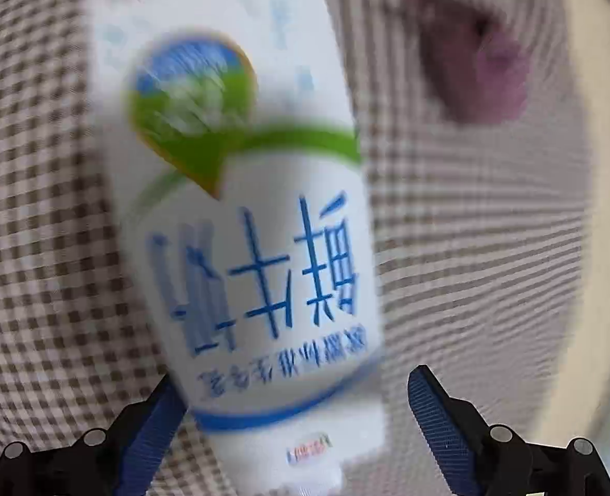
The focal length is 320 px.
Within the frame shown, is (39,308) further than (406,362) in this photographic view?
No

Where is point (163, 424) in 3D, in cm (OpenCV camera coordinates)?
(-4.6, 5.6, 8.4)

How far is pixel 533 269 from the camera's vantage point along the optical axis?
0.679ft

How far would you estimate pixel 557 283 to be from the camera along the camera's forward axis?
22.9cm

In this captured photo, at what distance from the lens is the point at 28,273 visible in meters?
0.10

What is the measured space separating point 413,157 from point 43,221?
6.82 inches

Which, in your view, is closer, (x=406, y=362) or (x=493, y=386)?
(x=406, y=362)

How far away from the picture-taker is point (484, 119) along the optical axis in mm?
161

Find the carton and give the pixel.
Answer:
(245, 231)

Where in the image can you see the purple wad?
[473, 65]

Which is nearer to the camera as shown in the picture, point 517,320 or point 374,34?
point 374,34

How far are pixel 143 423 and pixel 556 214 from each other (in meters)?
0.31

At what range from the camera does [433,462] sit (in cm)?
21.7

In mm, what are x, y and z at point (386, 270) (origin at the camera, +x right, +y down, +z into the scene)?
(41, 11, 157)

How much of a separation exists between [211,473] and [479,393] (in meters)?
0.21

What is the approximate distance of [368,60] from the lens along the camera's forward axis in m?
0.13

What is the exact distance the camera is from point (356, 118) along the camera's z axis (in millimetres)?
137

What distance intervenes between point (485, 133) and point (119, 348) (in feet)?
0.75

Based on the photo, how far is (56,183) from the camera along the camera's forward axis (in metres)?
0.10
